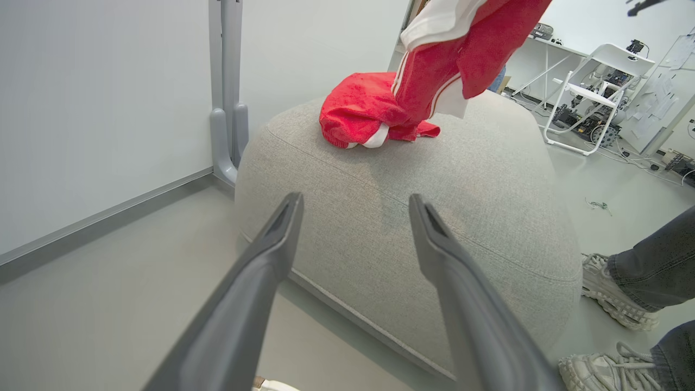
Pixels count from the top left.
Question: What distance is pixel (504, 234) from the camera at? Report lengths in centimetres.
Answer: 32 centimeters

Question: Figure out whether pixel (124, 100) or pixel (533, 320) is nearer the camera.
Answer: pixel (533, 320)

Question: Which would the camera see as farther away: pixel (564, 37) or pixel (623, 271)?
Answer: pixel (564, 37)

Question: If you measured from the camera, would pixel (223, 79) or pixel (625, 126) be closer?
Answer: pixel (223, 79)

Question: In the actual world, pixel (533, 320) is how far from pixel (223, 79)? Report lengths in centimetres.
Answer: 70 centimeters

